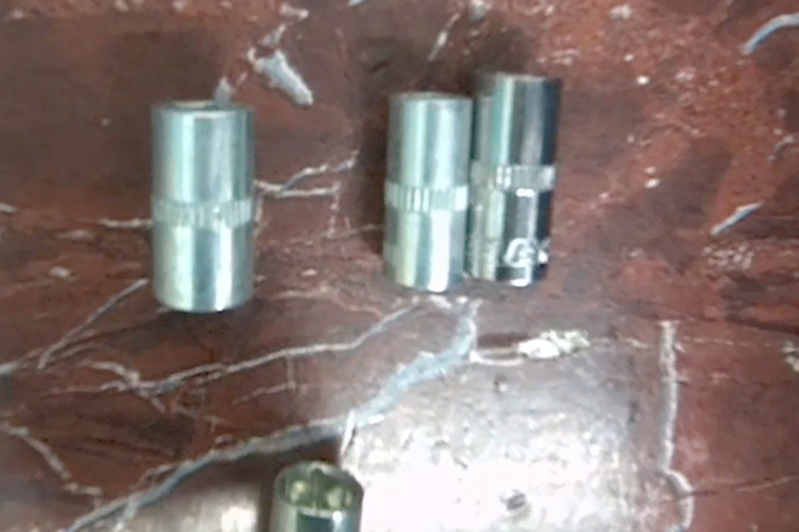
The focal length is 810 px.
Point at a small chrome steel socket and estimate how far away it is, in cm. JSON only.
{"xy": [200, 210], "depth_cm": 9.8}
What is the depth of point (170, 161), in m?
0.098
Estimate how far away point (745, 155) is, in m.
0.122
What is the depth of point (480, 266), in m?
0.108
